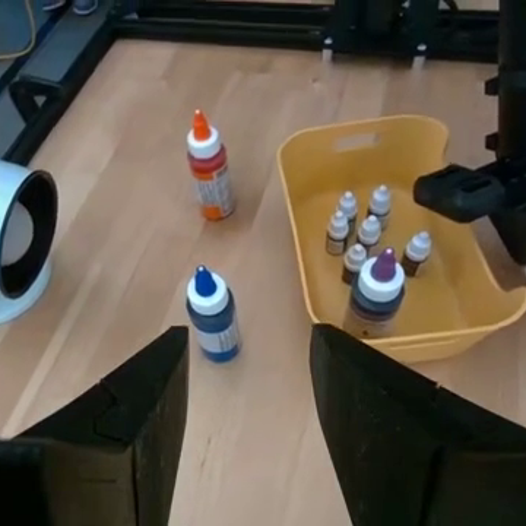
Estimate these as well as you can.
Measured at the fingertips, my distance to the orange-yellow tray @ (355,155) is 35 cm.
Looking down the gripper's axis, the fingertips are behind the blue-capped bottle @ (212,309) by 20 cm.
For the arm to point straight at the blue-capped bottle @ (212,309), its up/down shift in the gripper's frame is 8 cm down.
